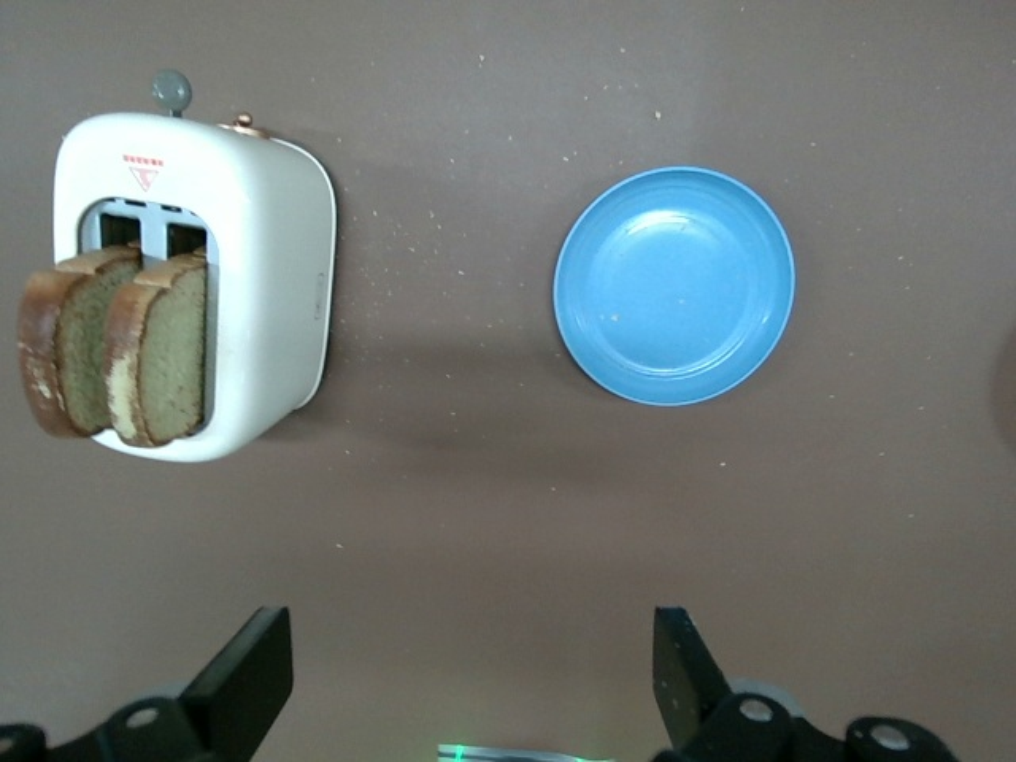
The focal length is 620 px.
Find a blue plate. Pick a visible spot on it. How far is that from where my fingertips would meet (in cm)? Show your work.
Where the fingertips would meet: pixel (475, 620), depth ≈ 16.4 cm
Blue plate: pixel (675, 284), depth ≈ 52.5 cm
Forward = object depth - fingertip depth = 52.5 - 16.4 = 36.1 cm
Right of the fingertips ≈ 14.8 cm
Down from the fingertips ≈ -15.0 cm
Straight-line distance = √(forward² + right² + down²) = √(36.1² + 14.8² + (-15.0)²) = 41.8 cm
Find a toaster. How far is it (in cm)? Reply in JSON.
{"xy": [280, 284], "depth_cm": 41.7}
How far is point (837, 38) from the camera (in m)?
0.478
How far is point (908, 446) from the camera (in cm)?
56.7
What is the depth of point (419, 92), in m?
0.495
